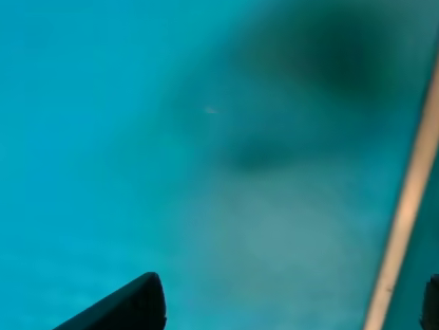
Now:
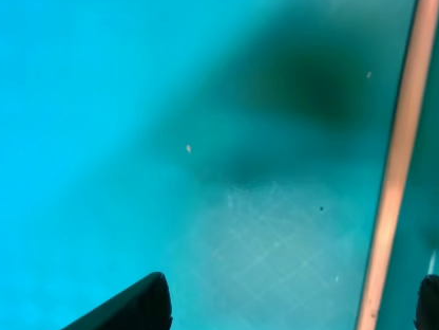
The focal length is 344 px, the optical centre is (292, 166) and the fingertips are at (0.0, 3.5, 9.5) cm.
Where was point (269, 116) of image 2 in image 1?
[289, 92]
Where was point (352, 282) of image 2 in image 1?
[368, 261]
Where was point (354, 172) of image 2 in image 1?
[376, 155]
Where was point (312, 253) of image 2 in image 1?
[325, 239]
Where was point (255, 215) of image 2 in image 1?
[268, 197]
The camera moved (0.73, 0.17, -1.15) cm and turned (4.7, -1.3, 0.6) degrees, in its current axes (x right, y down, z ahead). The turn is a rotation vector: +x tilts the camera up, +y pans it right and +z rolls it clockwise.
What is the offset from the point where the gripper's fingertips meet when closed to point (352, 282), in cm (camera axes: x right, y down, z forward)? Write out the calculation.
Match in image 1: (368, 261)
Lens distortion: small
Corrected for the turn = (368, 261) rotated by (-4.7, 1.3, -0.6) degrees = (380, 292)
Shift in x = 380 − 352 = 28 px
Pixels from centre = 380 − 292 = 88 px
Depth = (focal length × move right − pixels from centre × move ahead) ÷ shift = (344 × 0.73 − 88 × (-1.15)) ÷ 28 = (251.12 − (-101.2)) ÷ 28 = 352.32 ÷ 28 = 12.6 cm
Right of the camera = (x − centre x) × depth ÷ focal length = (352 − 292) × 12.6 ÷ 344 = 2.2 cm
Down from the camera = (y − centre y) × depth ÷ focal length = (282 − 166) × 12.6 ÷ 344 = 4.2 cm
From the fingertips = (right, down, depth) − fingertips = (2.2, 4.2, 12.6) − (0.0, 3.5, 9.5) = (2.2, 0.7, 3.1) cm
Would closing now pinch that exact spot? no
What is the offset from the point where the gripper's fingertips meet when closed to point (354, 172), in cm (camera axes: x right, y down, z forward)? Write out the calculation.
Match in image 1: (376, 155)
Lens distortion: small
Corrected for the turn = (376, 155) rotated by (-4.7, 1.3, -0.6) degrees = (384, 182)
Shift in x = 384 − 354 = 30 px
Pixels from centre = 384 − 292 = 92 px
Depth = (focal length × move right − pixels from centre × move ahead) ÷ shift = (344 × 0.73 − 92 × (-1.15)) ÷ 30 = (251.12 − (-105.8)) ÷ 30 = 356.92 ÷ 30 = 11.9 cm
Right of the camera = (x − centre x) × depth ÷ focal length = (354 − 292) × 11.9 ÷ 344 = 2.1 cm
Down from the camera = (y − centre y) × depth ÷ focal length = (172 − 166) × 11.9 ÷ 344 = 0.2 cm
From the fingertips = (right, down, depth) − fingertips = (2.1, 0.2, 11.9) − (0.0, 3.5, 9.5) = (2.1, -3.3, 2.4) cm
Would closing now pinch that exact spot? no
